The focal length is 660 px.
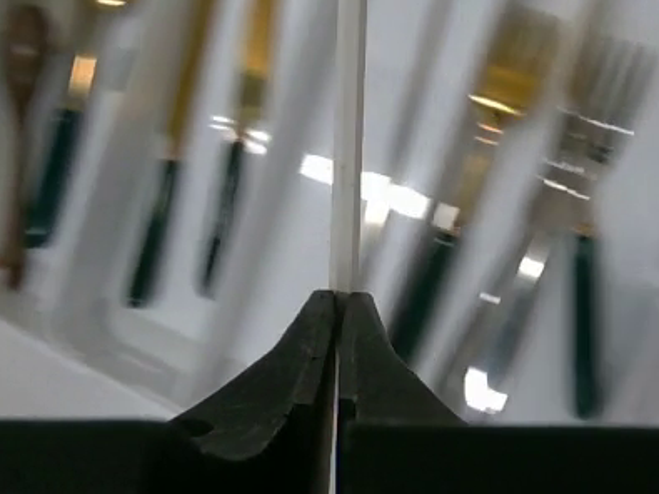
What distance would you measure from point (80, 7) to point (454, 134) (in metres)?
0.212

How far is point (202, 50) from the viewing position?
34.1 centimetres

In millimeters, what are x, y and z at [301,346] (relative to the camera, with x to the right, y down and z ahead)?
(-4, 16, 107)

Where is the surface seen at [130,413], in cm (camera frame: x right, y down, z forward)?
(-11.0, 9.2, 37.4)

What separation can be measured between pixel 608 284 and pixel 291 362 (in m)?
0.224

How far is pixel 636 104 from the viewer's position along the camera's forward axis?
27.3 cm

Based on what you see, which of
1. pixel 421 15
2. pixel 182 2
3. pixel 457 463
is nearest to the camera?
pixel 457 463

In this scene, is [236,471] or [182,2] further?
[182,2]

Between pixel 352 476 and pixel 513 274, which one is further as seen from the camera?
pixel 513 274

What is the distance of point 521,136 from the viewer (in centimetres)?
29.1

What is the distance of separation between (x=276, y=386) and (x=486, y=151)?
9.01 inches

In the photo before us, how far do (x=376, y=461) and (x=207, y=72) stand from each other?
33.3 centimetres

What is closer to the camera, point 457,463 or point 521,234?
point 457,463

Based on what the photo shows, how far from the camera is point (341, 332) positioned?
0.380 feet

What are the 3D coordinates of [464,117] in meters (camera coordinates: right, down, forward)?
(0.063, -0.060, 0.298)

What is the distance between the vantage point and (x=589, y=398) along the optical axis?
278 millimetres

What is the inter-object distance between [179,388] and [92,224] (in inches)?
3.71

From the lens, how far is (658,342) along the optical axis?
0.919ft

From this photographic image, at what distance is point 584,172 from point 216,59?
7.59 inches

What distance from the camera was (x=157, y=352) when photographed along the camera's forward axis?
360mm

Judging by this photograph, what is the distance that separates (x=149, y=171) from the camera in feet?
1.163

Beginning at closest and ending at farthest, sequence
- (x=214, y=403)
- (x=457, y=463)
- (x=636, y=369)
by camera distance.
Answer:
1. (x=457, y=463)
2. (x=214, y=403)
3. (x=636, y=369)

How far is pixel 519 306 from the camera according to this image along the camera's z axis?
29.3cm
